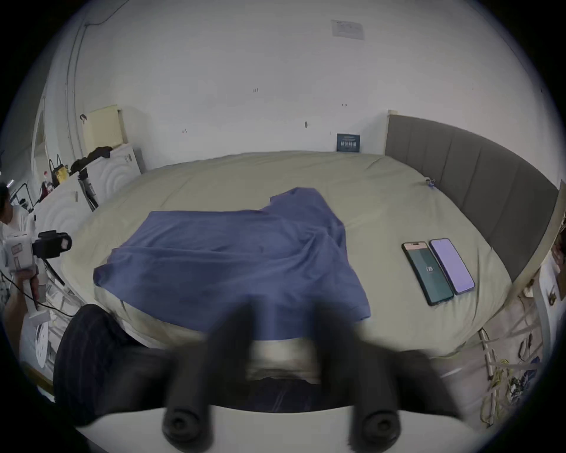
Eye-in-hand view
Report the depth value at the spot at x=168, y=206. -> 546 mm
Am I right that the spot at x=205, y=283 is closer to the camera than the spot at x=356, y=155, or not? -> yes
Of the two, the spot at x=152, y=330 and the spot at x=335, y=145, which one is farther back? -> the spot at x=335, y=145
